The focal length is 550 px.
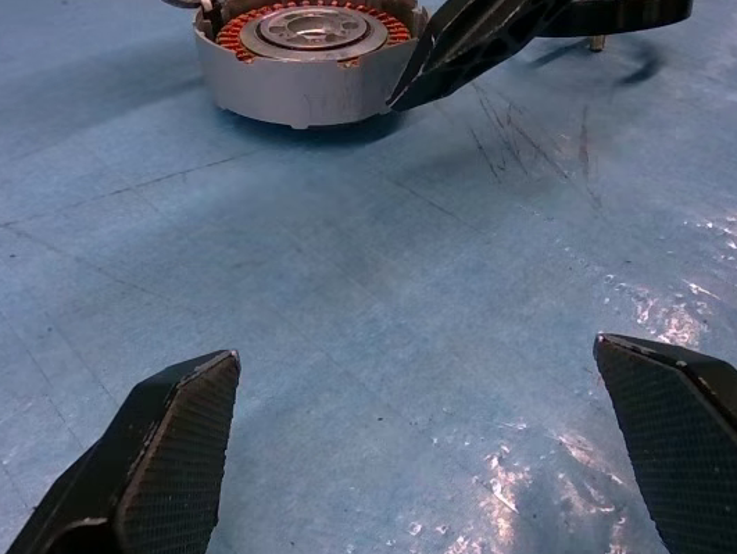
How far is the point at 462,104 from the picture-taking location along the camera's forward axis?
227mm

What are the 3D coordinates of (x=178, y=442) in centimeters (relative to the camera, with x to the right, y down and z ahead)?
(-2.7, 2.3, 7.6)

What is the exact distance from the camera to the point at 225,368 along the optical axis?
0.097 m

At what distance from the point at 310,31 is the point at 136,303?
126 mm

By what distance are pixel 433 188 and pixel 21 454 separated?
0.457 feet

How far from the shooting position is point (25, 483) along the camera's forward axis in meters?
0.111

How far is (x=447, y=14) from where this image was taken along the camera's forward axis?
0.529ft

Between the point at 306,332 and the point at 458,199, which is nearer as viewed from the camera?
the point at 306,332

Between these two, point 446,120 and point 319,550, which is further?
point 446,120

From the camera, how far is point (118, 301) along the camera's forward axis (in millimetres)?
147

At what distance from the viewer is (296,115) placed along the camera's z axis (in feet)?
0.629

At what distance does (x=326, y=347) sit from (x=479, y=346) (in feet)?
0.129

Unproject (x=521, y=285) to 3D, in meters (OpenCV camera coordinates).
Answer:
(0.044, 0.003, 0.157)

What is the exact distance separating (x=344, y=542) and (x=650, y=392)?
64 millimetres

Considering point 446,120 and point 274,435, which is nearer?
point 274,435

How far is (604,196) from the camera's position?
0.621 feet

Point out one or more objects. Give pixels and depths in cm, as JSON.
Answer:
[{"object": "housing", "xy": [301, 54], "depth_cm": 19.5}, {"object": "spoked rotor", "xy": [630, 3], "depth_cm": 24.0}]

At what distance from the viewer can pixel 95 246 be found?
16.3 cm
